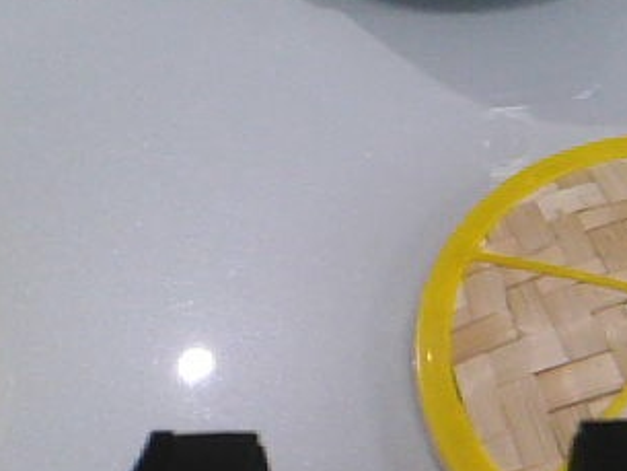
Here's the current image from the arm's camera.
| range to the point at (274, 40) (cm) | 55.1 |
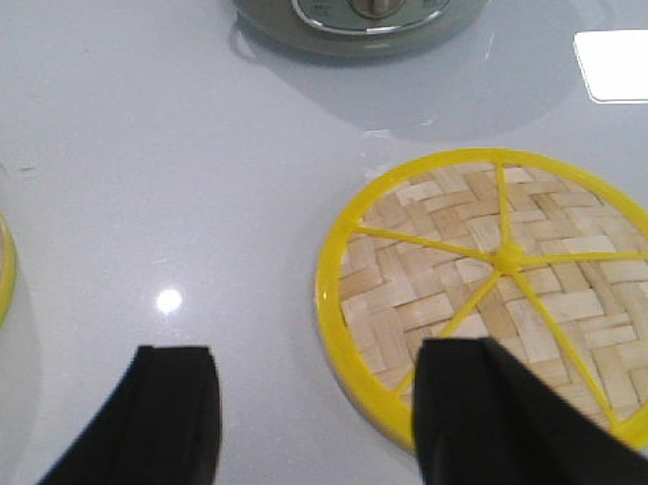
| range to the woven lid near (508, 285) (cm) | 38.4 |
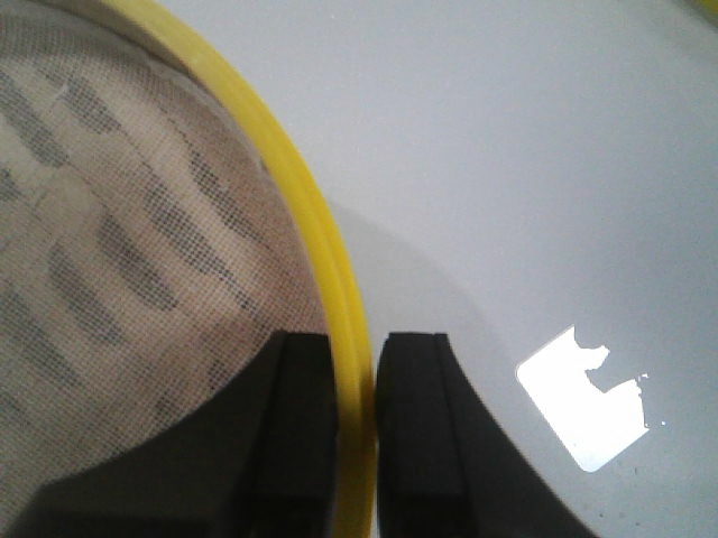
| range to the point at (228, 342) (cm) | 14.7 |
